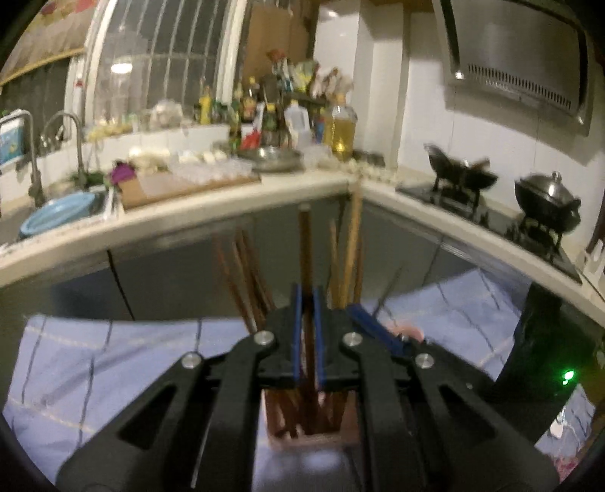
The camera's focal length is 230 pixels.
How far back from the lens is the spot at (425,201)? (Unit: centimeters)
The depth of the spot at (425,201) is 67.4 centimeters.
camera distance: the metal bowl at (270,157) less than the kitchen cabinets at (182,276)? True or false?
False
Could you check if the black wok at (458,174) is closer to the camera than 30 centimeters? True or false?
False
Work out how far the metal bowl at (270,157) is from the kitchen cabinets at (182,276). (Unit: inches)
A straight line from the metal bowl at (270,157) to the kitchen cabinets at (182,276) would be 19.3 inches long.
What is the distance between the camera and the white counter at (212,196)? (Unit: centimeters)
The range from the camera to the white counter at (212,196) is 51.0 centimeters.
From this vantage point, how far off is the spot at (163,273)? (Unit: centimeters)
The spot at (163,273) has a depth from the camera of 45.5 centimeters.
